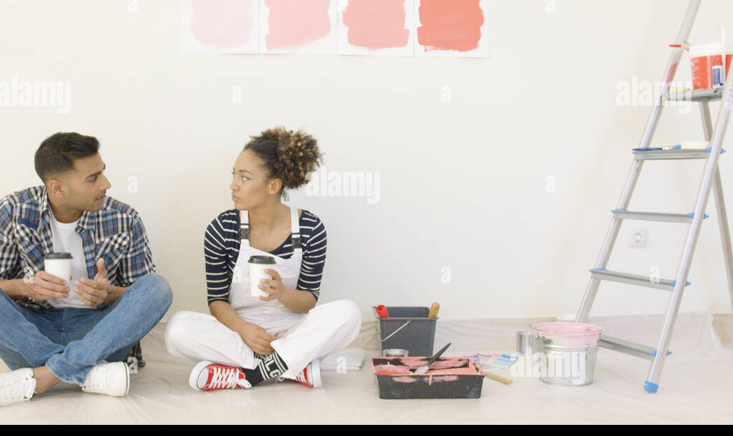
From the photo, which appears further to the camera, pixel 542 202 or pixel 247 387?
pixel 542 202

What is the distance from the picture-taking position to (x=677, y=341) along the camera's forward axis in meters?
3.08

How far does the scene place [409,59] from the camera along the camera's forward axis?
9.86 ft

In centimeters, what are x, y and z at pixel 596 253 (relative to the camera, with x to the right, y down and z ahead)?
(106, 16, 316)

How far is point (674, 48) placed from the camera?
9.81 feet

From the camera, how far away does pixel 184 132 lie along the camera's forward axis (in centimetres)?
286

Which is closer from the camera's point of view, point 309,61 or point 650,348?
point 650,348

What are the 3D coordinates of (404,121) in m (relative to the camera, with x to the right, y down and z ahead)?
(0.17, -0.43, 3.01)

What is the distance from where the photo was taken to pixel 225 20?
9.41ft

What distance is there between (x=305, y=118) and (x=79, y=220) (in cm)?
106

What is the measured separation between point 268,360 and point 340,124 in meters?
1.14

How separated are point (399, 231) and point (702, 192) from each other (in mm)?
1199

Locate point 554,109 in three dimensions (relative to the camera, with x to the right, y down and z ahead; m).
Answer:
(0.86, -0.50, 3.13)

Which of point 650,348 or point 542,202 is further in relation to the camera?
point 542,202

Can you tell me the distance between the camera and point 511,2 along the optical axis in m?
3.07

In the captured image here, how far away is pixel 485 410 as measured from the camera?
6.87 feet

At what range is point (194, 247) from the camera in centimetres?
287

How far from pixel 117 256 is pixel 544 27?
6.88 ft

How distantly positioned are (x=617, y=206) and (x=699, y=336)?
32.1 inches

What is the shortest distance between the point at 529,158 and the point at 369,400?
1462 mm

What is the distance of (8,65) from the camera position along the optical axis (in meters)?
2.76
